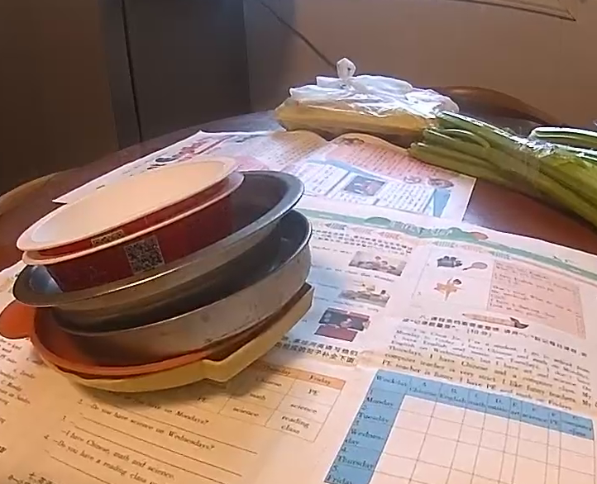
Input: Where in the image do you see the wooden table, and how far from the camera (in cm)?
Output: 522,209, 43 cm
Input: What is the depth value of the pale yellow plate at 250,354, in cm? Roughly is fine. Leave out the unit.
Output: 21
Input: Can you see the orange plate?
Output: Yes.
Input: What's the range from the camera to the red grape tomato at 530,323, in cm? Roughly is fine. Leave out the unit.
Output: No red grape tomato in view.
Input: Please compute the straight-line distance between the point at 466,7 and the point at 501,445. (in cm) Roughly is fine. Leave out the unit.
Output: 135
